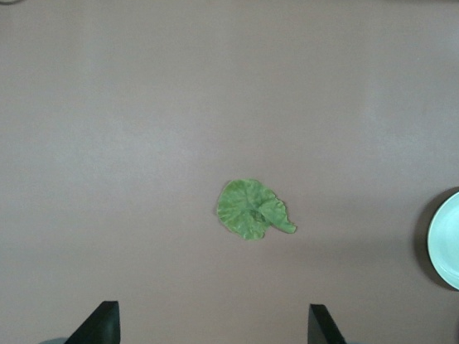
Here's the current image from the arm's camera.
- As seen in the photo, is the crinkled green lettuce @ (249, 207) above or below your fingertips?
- above
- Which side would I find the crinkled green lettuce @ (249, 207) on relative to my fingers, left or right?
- right
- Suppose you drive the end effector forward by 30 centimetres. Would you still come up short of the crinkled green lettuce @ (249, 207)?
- yes
